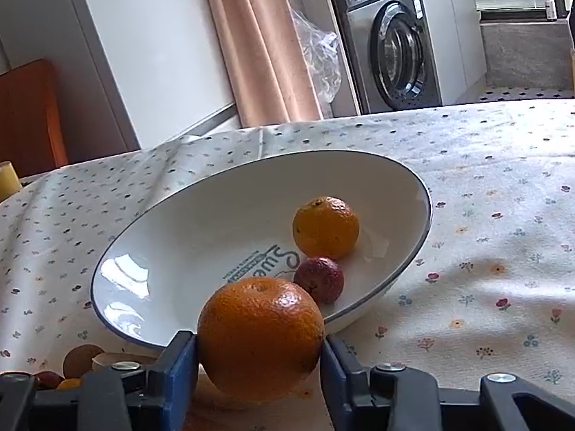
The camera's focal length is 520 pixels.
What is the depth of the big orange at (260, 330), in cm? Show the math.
Physical span ≈ 3.4 cm
Opposite edges: (260, 277), (260, 401)
Span in pixels = 401 - 277 = 124 px
Depth = focal length × physical span / span in pixels = 520 × 3.4 / 124 = 14.3 cm
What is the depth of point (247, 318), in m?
0.132
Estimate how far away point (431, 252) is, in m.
0.297
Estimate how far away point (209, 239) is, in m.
0.370
